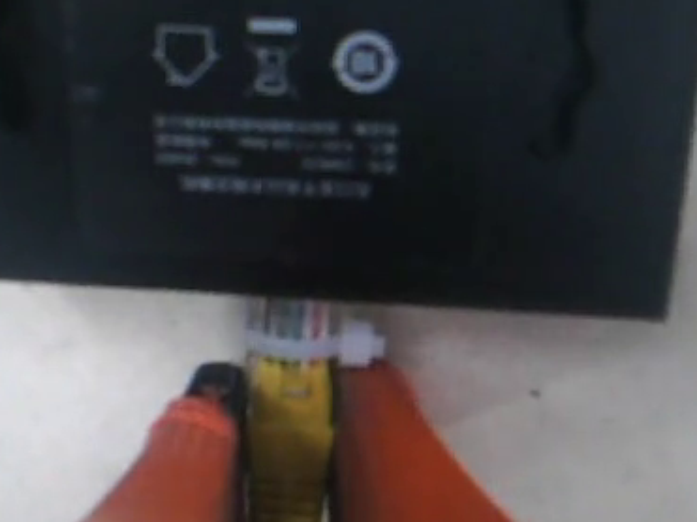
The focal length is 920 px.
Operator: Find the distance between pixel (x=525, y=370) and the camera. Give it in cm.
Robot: Around 12.8 cm
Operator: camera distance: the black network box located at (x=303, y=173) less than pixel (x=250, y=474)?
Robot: Yes
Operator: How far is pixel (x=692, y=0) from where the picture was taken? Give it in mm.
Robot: Around 83 mm
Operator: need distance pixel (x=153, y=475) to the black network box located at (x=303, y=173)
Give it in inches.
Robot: Around 1.3 in
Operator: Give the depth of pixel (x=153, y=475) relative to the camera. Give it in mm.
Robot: Around 89 mm
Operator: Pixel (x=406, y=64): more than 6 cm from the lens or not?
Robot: Yes
